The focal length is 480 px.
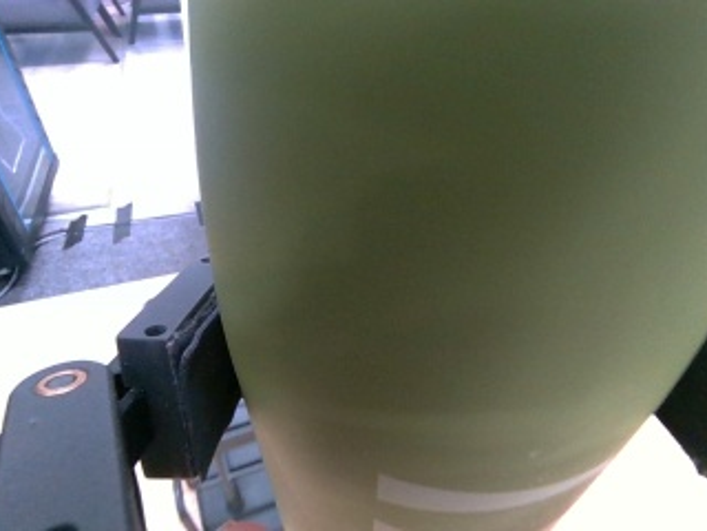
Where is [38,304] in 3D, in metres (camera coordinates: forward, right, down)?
(0.391, -0.248, 0.031)

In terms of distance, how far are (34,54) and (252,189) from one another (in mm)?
3633

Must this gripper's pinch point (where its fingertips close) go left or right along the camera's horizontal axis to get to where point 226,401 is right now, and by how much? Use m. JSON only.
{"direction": "left", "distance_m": 0.038}

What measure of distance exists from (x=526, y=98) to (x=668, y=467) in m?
0.33

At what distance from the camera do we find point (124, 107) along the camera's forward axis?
2.35 m

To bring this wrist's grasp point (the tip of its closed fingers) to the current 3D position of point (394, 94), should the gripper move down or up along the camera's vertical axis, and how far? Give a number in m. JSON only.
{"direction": "up", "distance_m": 0.016}

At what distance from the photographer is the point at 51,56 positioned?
9.453 feet

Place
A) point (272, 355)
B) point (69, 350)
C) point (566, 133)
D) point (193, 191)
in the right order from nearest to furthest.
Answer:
point (566, 133) → point (272, 355) → point (69, 350) → point (193, 191)

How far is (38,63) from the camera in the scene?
2791 millimetres

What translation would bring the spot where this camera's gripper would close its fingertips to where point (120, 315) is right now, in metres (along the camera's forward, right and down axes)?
(0.270, -0.196, 0.036)

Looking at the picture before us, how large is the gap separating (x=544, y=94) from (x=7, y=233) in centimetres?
155.6

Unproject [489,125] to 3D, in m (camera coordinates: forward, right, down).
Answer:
(0.039, 0.011, -0.012)

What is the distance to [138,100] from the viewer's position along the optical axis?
2415 mm

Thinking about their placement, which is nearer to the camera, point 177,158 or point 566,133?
point 566,133

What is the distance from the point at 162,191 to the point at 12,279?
577mm

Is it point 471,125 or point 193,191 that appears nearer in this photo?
point 471,125

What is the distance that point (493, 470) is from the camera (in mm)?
62

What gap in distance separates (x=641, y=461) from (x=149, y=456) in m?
0.31

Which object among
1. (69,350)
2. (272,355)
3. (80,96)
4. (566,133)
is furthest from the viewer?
(80,96)

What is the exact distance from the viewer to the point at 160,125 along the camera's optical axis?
2.22 metres

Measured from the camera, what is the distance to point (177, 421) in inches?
2.84

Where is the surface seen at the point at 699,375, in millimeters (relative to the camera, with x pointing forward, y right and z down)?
(72, 54, 17)

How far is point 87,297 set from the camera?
1.302ft

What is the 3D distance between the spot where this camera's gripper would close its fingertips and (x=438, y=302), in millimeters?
63

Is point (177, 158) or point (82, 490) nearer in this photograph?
point (82, 490)

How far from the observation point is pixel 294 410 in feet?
0.21

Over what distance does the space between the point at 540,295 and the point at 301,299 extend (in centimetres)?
2.6
